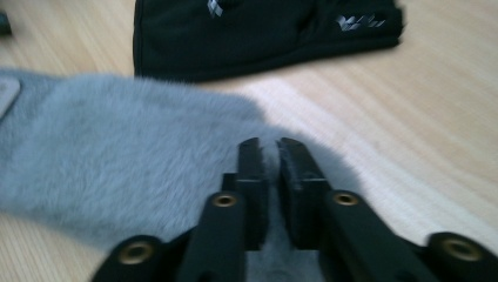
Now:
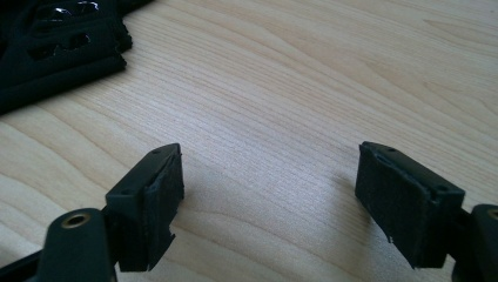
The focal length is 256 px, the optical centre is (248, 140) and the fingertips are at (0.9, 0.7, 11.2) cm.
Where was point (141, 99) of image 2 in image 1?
[413, 73]
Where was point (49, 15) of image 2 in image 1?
out of view
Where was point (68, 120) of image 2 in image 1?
[356, 77]
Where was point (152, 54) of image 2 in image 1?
[418, 37]
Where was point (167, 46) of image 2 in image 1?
[431, 32]
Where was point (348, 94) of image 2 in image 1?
out of view
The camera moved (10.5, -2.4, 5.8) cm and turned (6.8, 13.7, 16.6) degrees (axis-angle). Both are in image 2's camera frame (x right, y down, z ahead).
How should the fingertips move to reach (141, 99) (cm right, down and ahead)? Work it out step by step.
Same point in image 1: (413, 73)
Lens distortion: small
Corrected for the turn = (413, 73) rotated by (-6.8, -13.7, -16.6) degrees = (316, 79)
Parallax in x = 316 − 141 = 175 px
Pixels from centre = 316 − 248 = 68 px
Depth = (focal length × move right − pixels from centre × move ahead) ÷ parallax = (256 × 10.5 − 68 × 5.8) ÷ 175 = (2688 − 394.4) ÷ 175 = 2293.6 ÷ 175 = 13.1 cm
Right of the camera = (x − centre x) × depth ÷ focal length = (141 − 248) × 13.1 ÷ 256 = -5.5 cm
Down from the camera = (y − centre y) × depth ÷ focal length = (99 − 140) × 13.1 ÷ 256 = -2.1 cm
Offset = (right, down, depth) − fingertips = (-5.5, -2.1, 13.1) − (0.9, 0.7, 11.2) = (-6.4, -2.8, 1.9) cm
Between the fingers? no
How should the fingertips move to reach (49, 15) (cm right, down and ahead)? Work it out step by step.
Same point in image 1: out of view, so can't triangulate
Depth ≈ 14.0 cm
Right of the camera = (x − centre x) × depth ÷ focal length = (49 − 248) × 14.0 ÷ 256 = -10.9 cm
Down from the camera = (y − centre y) × depth ÷ focal length = (15 − 140) × 14.0 ÷ 256 = -6.8 cm
Offset = (right, down, depth) − fingertips = (-10.9, -6.8, 14.0) − (0.9, 0.7, 11.2) = (-11.8, -7.5, 2.8) cm
Between the fingers? no
